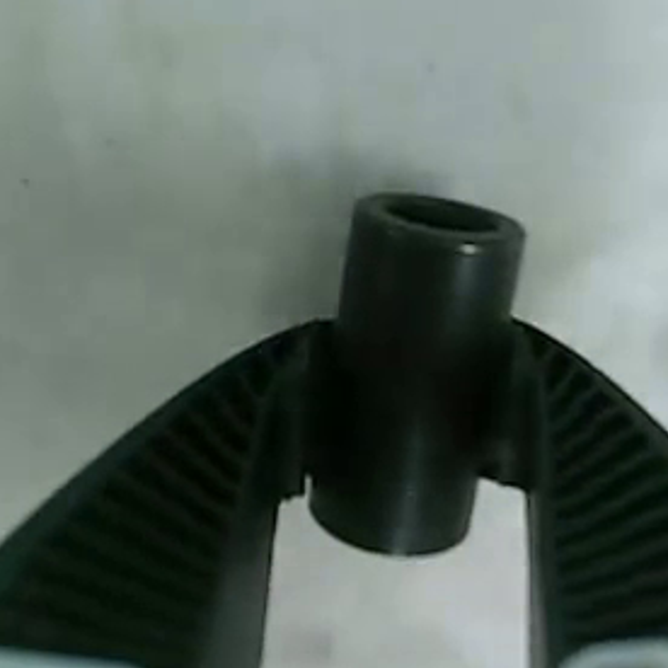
The black sleeve seen at (x=422, y=369) — depth?
a) 21 cm
b) 11 cm
b
What is the longest dimension of the black sleeve seen at (x=422, y=369)? [cm] Round it.
4 cm
From this photo, how wide is the black sleeve seen at (x=422, y=369)?
a) 7 cm
b) 2 cm
c) 3 cm
b
